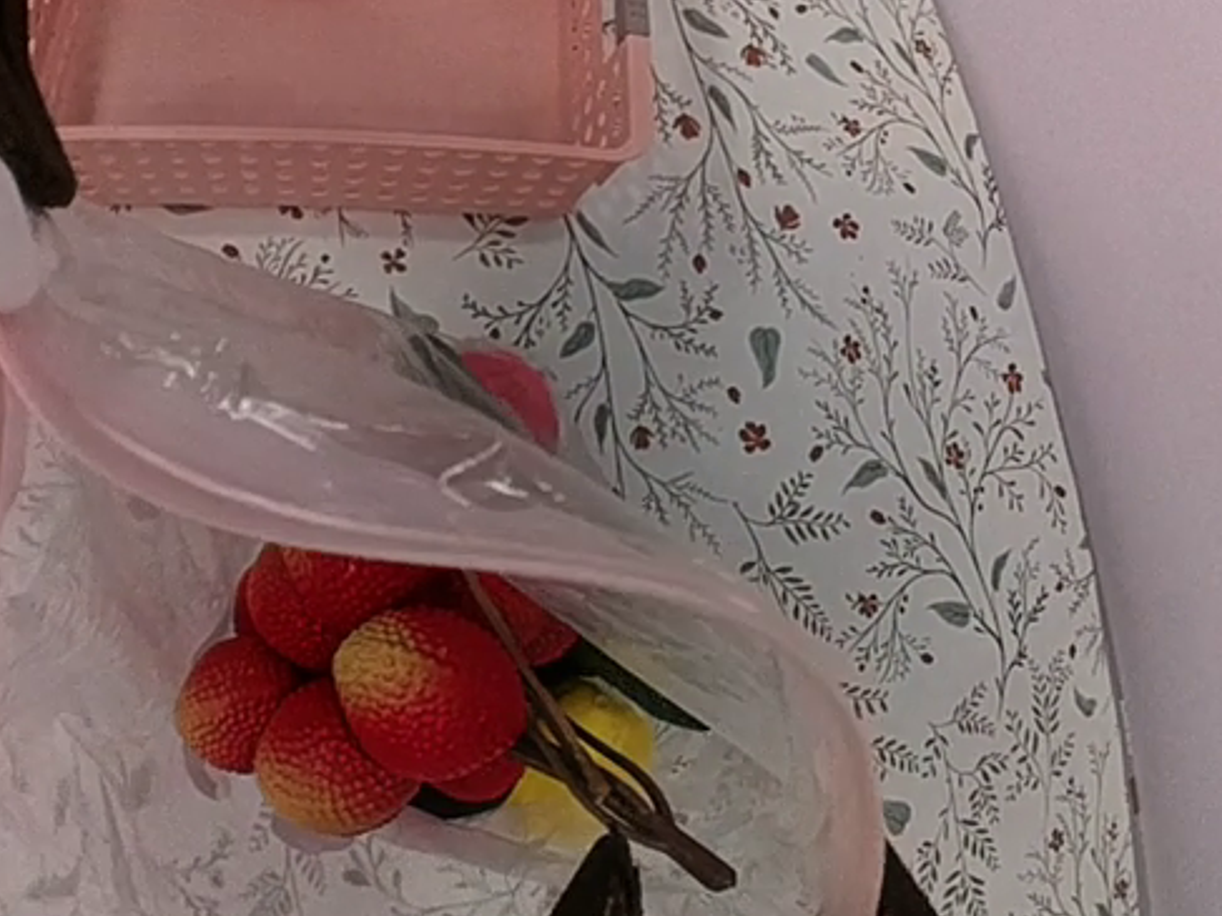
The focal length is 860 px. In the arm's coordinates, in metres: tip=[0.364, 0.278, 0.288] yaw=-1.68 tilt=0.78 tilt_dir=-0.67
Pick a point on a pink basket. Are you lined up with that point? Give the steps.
Pink basket: at (452, 66)
Spot straight below the gripper: (429, 677)
Gap right in the picture ≈ -0.007 m (measured parallel to the ground, though from here the point appears right of the landing spot)
Gap up in the picture ≈ 0.288 m
Picture right, in the arm's axes = (cos(yaw), sin(yaw)) = (cos(-1.68), sin(-1.68)) = (-0.109, -0.994)
Picture up, in the arm's axes = (-sin(yaw), cos(yaw)) = (0.994, -0.109)
Move = gap right * picture right + gap up * picture up = -0.007 * (-0.109, -0.994) + 0.288 * (0.994, -0.109) = (0.287, -0.024) m
Goal = tip + move = (0.364, 0.278) + (0.287, -0.024) = (0.651, 0.254) m
Length of the move = sqrt(0.287^2 + (-0.024)^2) = 0.288 m
Lined up (within 0.02 m)? 0.288 >= 0.02, so no
